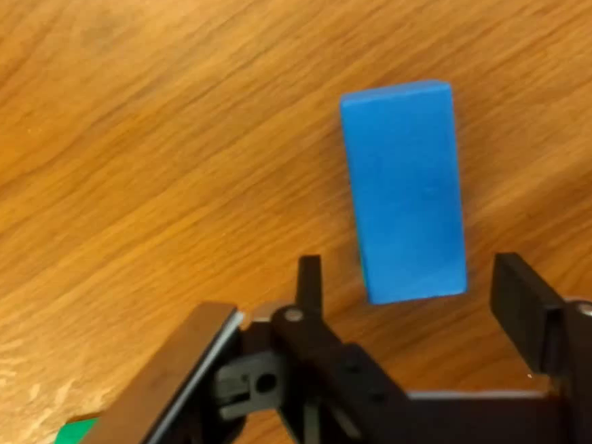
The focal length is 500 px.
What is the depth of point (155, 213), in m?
0.185
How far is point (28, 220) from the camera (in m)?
0.190
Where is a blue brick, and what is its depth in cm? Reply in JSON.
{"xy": [408, 193], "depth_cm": 15.2}
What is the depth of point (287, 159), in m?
0.175
